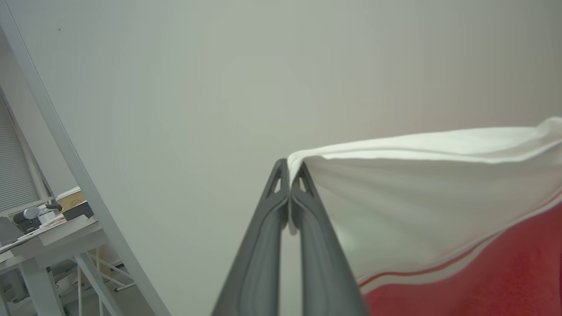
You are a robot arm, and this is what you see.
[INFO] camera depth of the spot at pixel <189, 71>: 29.0 cm
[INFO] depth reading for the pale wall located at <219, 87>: 30.1 cm
